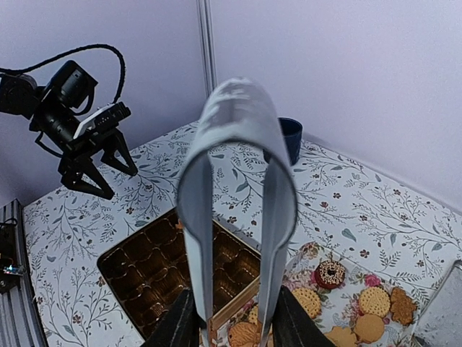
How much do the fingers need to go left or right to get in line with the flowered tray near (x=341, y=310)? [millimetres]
Just about 146 millimetres right.

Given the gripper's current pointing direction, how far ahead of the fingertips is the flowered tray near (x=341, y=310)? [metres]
Close to 0.105 metres.

